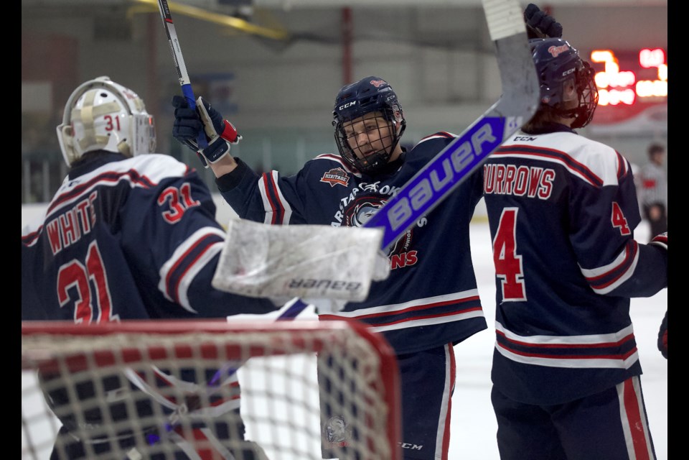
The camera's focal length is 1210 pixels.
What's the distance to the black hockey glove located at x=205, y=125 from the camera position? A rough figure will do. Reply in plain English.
Depth: 3.9 metres.

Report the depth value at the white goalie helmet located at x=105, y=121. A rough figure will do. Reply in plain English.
3.2 metres from the camera.

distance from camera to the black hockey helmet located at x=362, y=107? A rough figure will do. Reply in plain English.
Estimated at 3.8 metres.

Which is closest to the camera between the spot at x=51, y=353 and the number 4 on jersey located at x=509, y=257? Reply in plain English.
The nearer one is the spot at x=51, y=353.

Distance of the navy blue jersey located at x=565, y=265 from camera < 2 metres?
No

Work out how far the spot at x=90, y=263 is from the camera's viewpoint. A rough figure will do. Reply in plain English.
Roughly 3.0 metres.

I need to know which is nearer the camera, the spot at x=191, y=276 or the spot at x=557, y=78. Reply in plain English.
The closer one is the spot at x=191, y=276.

